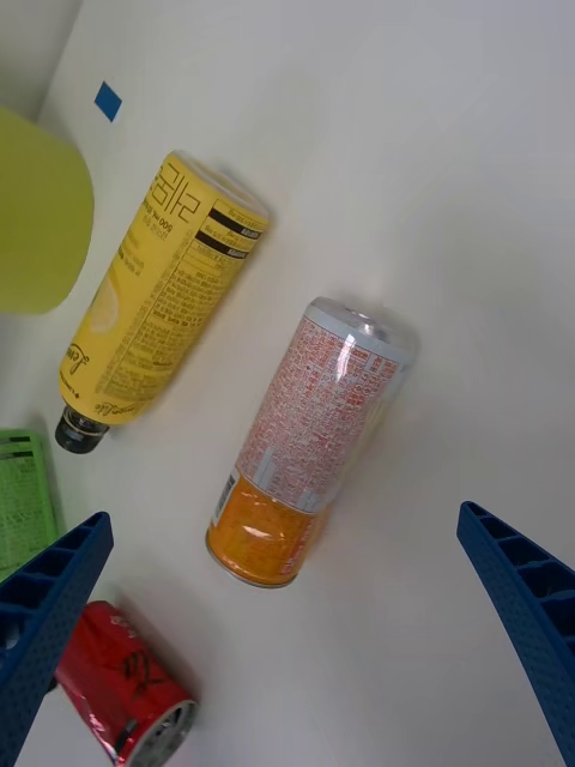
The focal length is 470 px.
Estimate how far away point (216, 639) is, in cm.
29.5
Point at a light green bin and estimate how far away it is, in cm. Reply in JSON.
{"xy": [35, 212], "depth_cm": 35.3}
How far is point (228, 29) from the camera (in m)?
0.306
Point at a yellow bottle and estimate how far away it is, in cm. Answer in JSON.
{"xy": [161, 308], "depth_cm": 25.9}
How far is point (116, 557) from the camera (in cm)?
35.5
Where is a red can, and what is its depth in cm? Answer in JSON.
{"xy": [123, 696], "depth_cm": 26.9}
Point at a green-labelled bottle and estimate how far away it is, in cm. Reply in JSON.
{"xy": [23, 502], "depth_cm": 37.1}
